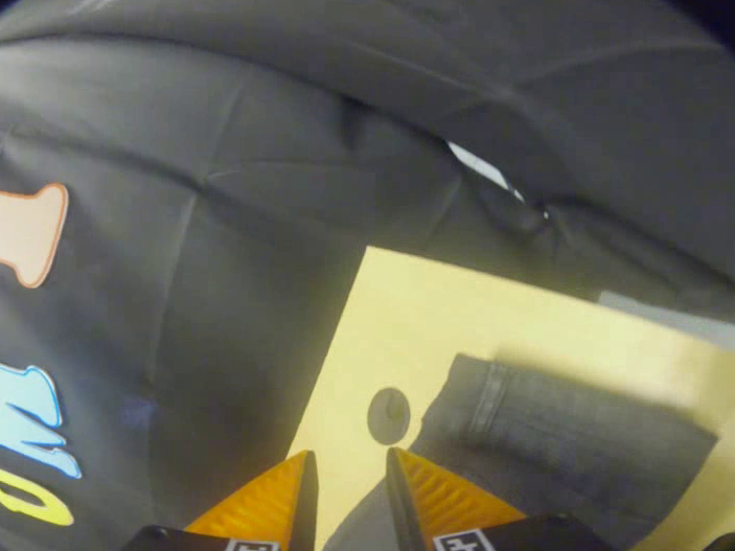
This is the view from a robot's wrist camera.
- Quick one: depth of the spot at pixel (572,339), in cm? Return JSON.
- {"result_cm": 15.8}
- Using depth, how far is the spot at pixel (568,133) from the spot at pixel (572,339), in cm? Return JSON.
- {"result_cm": 27.0}
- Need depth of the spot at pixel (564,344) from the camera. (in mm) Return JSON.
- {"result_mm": 161}
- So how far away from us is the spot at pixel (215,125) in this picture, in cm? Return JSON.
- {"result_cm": 40.9}
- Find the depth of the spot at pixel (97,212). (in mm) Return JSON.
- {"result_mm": 371}
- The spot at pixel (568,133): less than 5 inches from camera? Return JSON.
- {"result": false}
